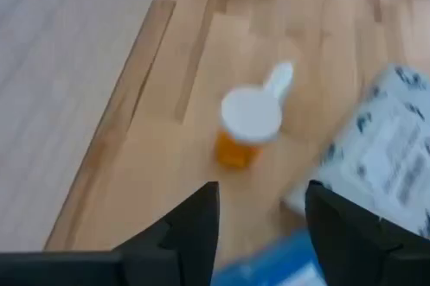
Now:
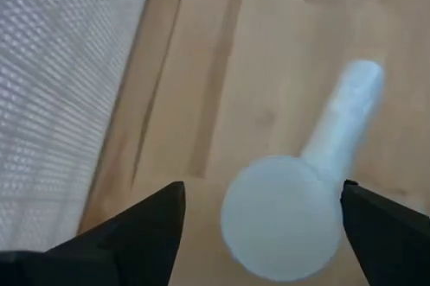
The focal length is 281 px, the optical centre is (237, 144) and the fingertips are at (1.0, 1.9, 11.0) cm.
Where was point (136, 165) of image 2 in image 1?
[133, 111]
